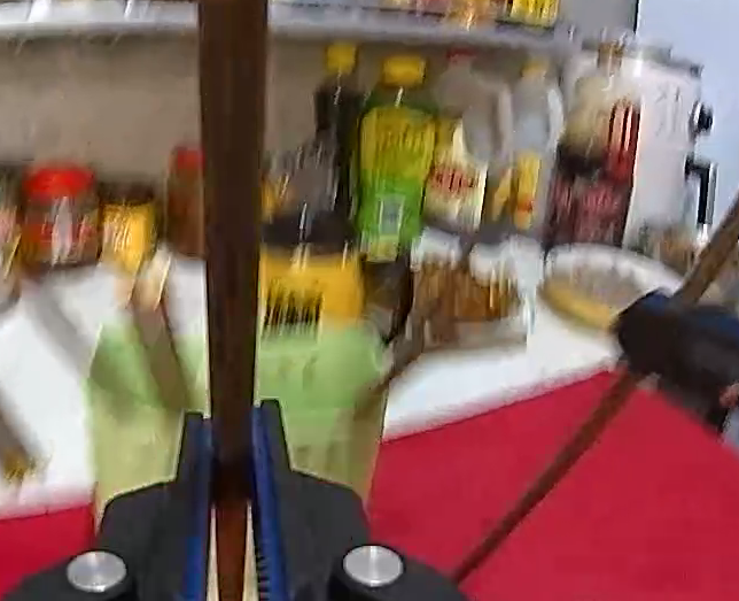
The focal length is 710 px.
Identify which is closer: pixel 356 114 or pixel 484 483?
pixel 484 483

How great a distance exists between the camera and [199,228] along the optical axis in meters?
0.77

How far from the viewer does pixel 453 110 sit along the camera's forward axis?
0.92 m

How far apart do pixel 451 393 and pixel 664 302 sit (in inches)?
16.75

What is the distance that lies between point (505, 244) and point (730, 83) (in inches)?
18.45

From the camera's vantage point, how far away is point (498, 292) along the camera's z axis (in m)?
0.74

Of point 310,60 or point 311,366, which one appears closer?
point 311,366

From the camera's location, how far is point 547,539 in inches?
17.21

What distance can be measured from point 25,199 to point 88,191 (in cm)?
7.0

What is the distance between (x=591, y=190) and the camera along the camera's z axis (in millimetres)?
875

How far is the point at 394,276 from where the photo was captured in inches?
21.10

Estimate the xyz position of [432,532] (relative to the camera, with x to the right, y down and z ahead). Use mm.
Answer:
(44, 146, 434)

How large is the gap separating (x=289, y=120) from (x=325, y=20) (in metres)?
0.18

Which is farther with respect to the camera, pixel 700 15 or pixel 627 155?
pixel 700 15

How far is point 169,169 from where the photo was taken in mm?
803

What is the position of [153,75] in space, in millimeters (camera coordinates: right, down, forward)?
(-240, -256, 747)

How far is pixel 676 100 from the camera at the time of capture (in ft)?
3.00
